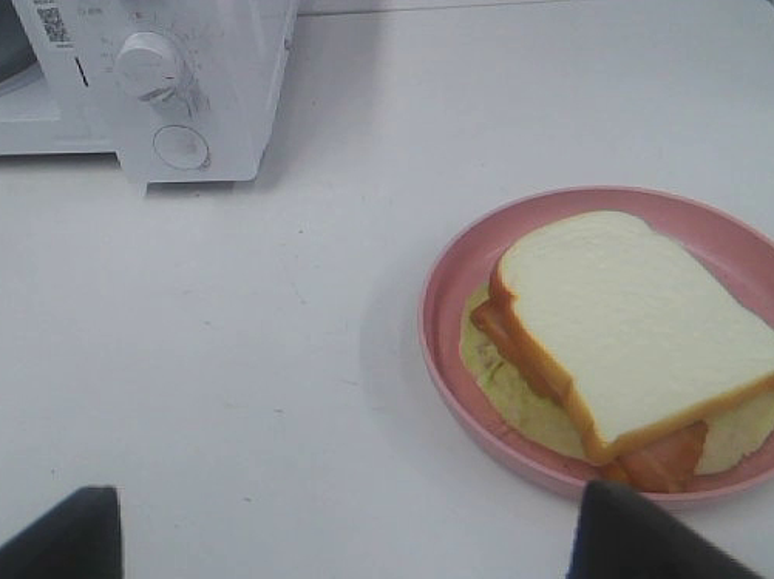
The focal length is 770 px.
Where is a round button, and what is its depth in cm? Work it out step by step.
Pixel: (181, 145)
Edges: (155, 147), (207, 147)
Size in the image = 207 - 155 = 52 px
Actual size ≈ 3.5 cm
Distance from the camera = focal length · actual size / size in the image = 770 · 3.5 / 52 = 51.8 cm
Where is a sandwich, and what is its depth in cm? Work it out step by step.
Pixel: (611, 349)
Edges: (506, 252), (737, 463)
Size in the image = √((737 - 506)² + (463 - 252)²) = 313 px
Actual size ≈ 15.1 cm
Distance from the camera = focal length · actual size / size in the image = 770 · 15.1 / 313 = 37.1 cm
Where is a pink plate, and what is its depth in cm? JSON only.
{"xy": [743, 260], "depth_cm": 44.0}
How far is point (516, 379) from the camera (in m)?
0.393
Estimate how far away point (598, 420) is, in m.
0.345
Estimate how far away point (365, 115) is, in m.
0.598
